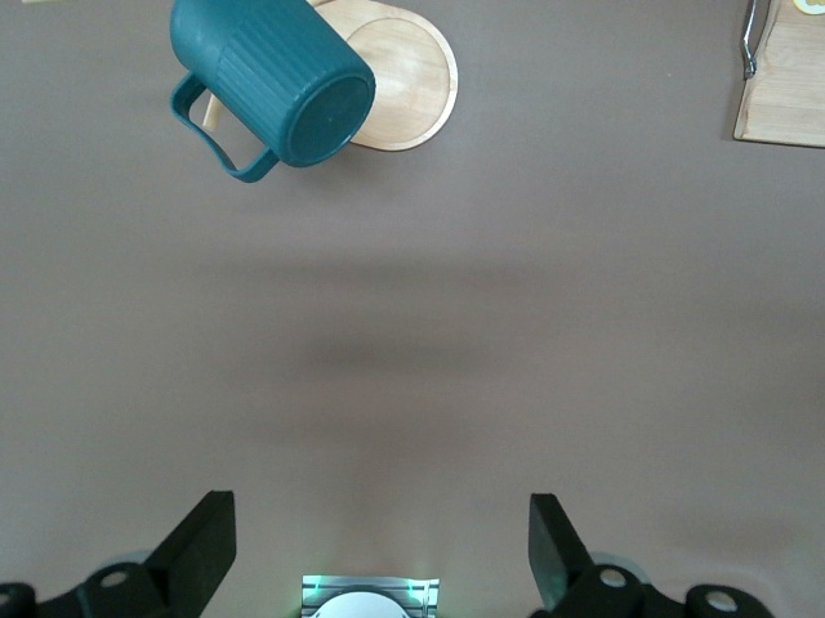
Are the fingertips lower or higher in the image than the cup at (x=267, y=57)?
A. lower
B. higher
A
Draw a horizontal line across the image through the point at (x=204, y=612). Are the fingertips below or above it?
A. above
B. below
A
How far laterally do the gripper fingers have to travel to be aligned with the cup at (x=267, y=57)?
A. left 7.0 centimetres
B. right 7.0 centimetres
A
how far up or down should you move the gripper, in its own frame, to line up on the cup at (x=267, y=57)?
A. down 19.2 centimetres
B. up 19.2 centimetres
B
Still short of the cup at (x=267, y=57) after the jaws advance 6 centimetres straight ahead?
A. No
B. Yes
B
